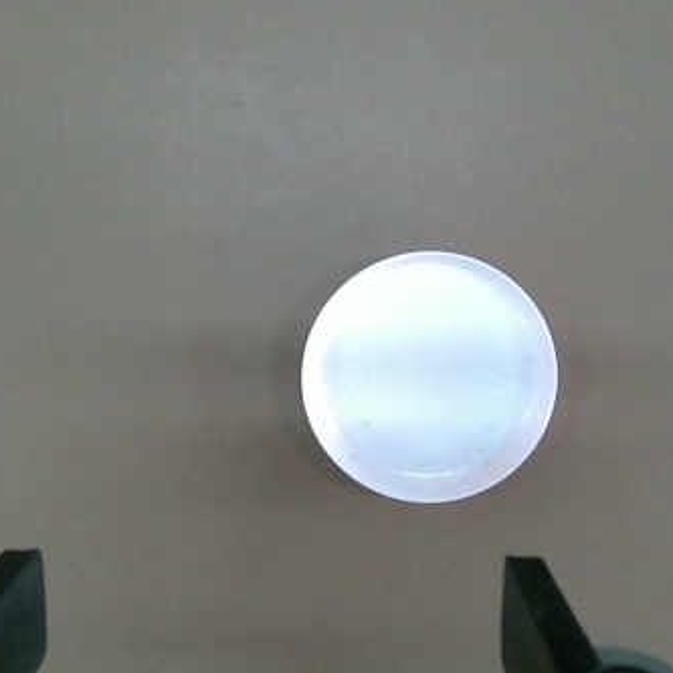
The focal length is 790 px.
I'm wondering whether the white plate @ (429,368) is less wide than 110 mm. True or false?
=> false
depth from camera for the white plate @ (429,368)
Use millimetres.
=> 580 mm
